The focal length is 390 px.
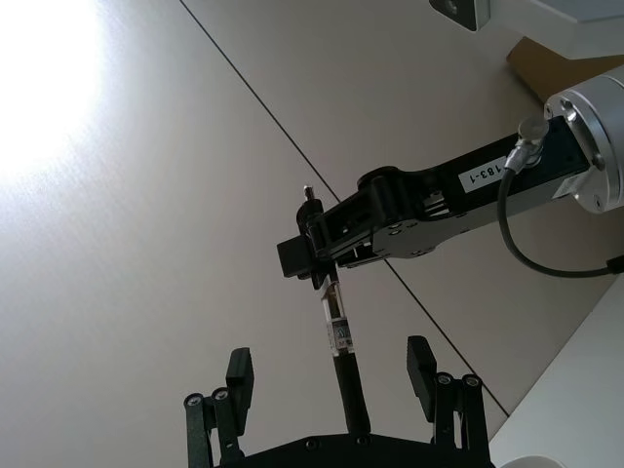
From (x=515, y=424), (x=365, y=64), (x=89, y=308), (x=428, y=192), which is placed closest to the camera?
(x=428, y=192)

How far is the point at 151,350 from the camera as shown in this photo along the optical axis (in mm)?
508

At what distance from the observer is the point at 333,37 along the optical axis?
77.5 cm

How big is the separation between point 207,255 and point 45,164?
0.273 metres

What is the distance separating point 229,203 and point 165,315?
0.637 feet

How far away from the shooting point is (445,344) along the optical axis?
2.014 feet

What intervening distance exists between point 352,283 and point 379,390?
6.42 inches

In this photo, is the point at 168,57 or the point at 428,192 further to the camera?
the point at 168,57

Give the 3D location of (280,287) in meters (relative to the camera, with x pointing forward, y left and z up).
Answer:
(0.584, 0.050, -0.089)

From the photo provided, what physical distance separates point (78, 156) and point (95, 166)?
2.9 centimetres

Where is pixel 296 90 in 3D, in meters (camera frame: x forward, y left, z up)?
(0.716, 0.031, 0.257)

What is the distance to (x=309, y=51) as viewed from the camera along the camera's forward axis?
751mm

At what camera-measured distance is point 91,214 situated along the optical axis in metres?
0.553

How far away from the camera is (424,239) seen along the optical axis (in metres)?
0.193

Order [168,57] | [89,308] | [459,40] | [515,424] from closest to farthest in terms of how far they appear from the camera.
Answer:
[89,308], [515,424], [168,57], [459,40]

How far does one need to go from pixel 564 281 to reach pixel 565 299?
3.6 centimetres

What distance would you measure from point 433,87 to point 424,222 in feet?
2.342

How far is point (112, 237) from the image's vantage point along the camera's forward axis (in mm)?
548

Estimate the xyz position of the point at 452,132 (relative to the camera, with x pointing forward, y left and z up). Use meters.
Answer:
(0.766, -0.279, 0.192)

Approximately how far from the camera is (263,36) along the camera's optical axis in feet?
2.419

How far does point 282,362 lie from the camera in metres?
0.545

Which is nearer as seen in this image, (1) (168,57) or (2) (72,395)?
(2) (72,395)

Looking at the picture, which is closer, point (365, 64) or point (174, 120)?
point (174, 120)
